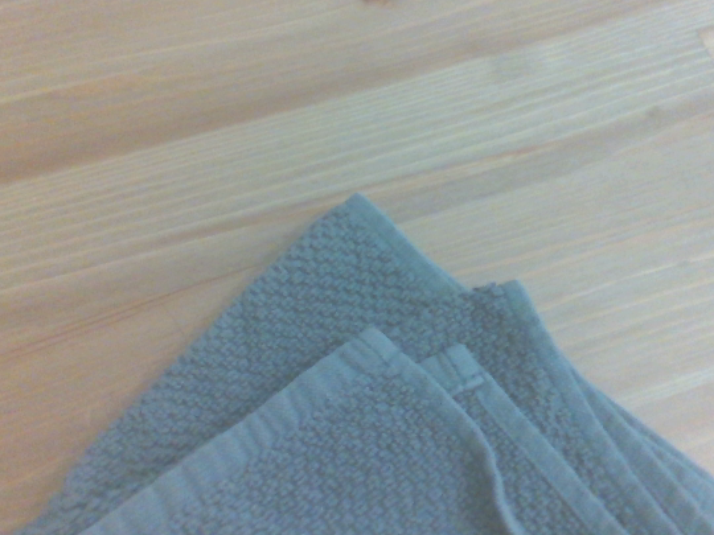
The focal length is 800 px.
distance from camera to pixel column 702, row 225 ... 12.3in
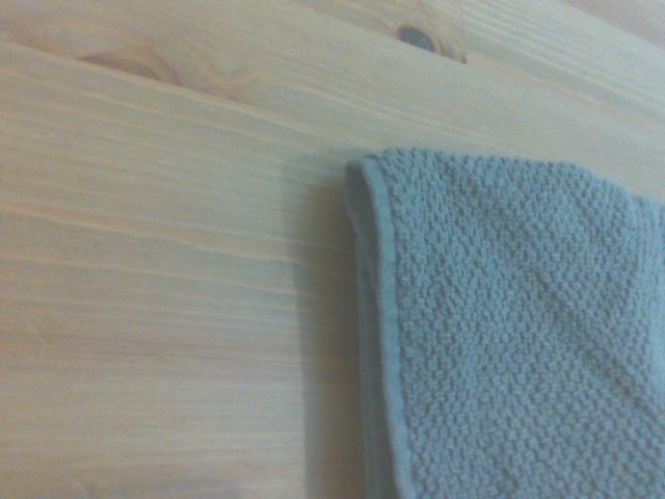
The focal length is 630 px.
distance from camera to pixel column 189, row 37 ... 8.2in
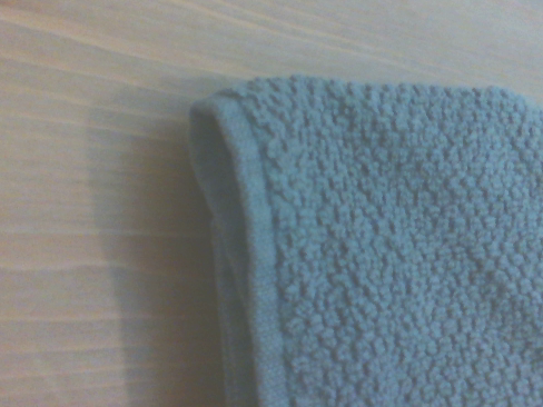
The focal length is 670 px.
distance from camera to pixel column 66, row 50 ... 5.7in
